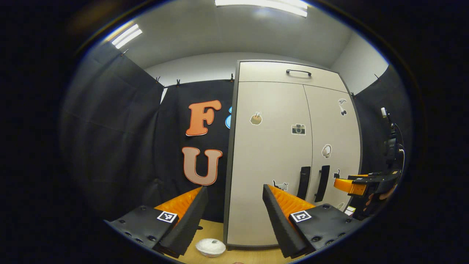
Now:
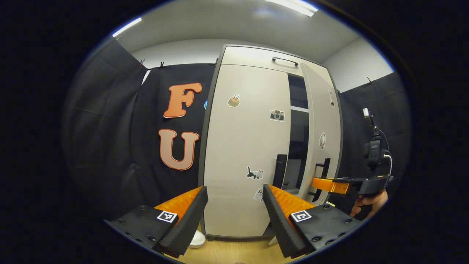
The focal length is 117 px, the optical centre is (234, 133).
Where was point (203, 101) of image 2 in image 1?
[223, 119]
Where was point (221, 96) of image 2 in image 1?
[243, 114]
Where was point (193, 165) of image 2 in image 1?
[217, 180]
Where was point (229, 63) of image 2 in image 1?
[246, 80]
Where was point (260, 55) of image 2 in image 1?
[274, 69]
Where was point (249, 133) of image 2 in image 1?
[273, 149]
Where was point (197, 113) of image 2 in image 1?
[218, 130]
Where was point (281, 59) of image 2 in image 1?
[295, 70]
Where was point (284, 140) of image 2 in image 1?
[307, 153]
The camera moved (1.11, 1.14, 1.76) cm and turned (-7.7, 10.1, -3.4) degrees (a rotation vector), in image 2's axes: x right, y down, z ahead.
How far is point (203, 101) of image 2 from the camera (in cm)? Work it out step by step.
Match in image 1: (223, 119)
Lens distortion: too large to triangulate
Estimated depth ≈ 83.2 cm
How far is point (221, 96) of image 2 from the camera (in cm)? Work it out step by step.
Match in image 1: (243, 114)
Lens distortion: too large to triangulate
Estimated depth ≈ 35.9 cm
